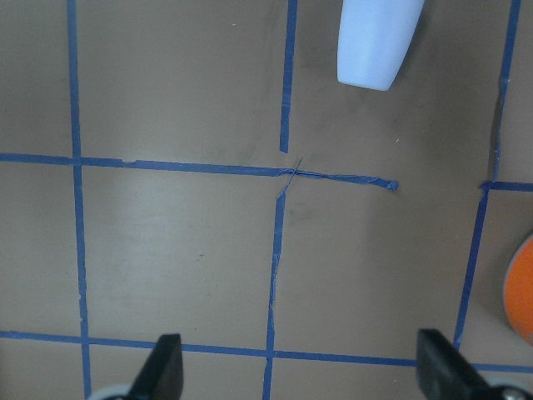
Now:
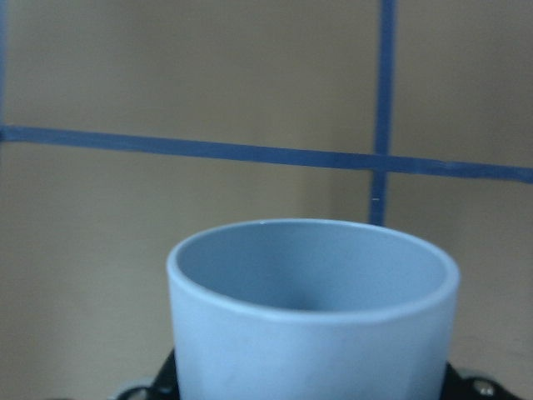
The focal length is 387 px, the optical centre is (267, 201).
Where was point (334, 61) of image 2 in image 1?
out of view
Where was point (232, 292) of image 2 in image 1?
out of view
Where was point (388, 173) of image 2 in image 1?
out of view
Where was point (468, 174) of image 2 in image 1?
out of view
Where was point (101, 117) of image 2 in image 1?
out of view
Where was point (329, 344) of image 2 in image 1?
out of view
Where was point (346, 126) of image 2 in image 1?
out of view
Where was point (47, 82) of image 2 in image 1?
out of view
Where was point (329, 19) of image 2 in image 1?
out of view
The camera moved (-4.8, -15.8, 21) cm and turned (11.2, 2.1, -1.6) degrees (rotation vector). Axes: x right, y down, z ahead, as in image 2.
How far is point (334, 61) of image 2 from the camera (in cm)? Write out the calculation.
Match in image 1: out of view, so can't triangulate
Depth by eye ≈ 23.8 cm
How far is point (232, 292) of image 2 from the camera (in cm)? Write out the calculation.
Match in image 1: out of view, so can't triangulate
Depth by eye ≈ 14.8 cm
